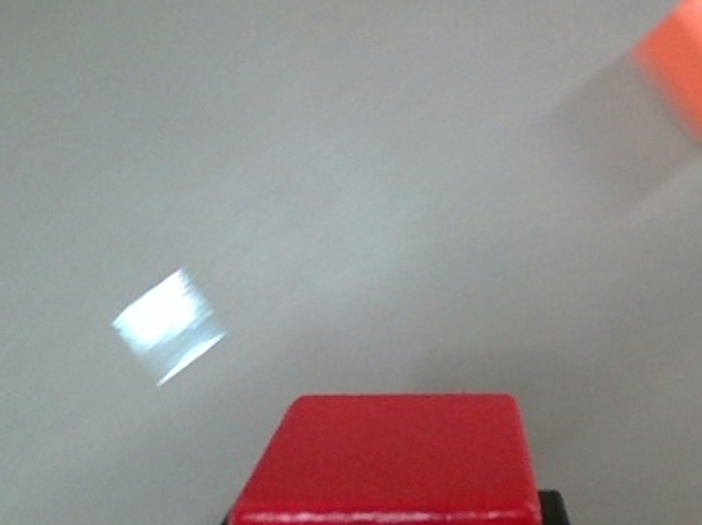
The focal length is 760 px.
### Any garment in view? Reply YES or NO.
NO

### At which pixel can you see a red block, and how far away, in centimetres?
(379, 522), 11.9cm

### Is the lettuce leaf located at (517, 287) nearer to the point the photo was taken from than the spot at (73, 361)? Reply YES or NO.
I can't tell, because I don't see any lettuce leaf.

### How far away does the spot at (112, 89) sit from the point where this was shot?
29.5cm

